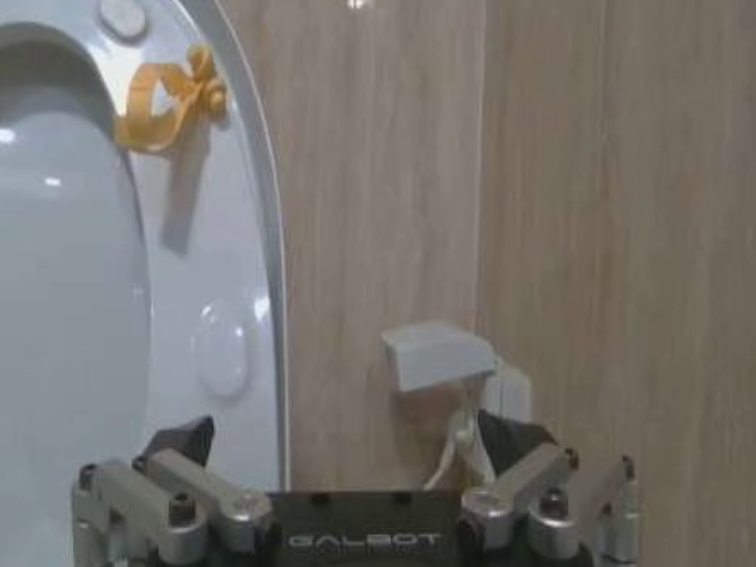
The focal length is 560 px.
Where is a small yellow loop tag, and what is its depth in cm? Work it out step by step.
Pixel: (195, 91)
Opposite edges: (115, 122), (221, 79)
Size in the image = sqrt((221 - 115)^2 + (122 - 79)^2) = 114 px
Real size ≈ 7.3 cm
Distance from the camera = focal length * real size / size in the image = 560 * 7.3 / 114 = 35.9 cm
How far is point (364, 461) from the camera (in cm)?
66.7
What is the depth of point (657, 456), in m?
0.461
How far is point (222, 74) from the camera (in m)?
0.410
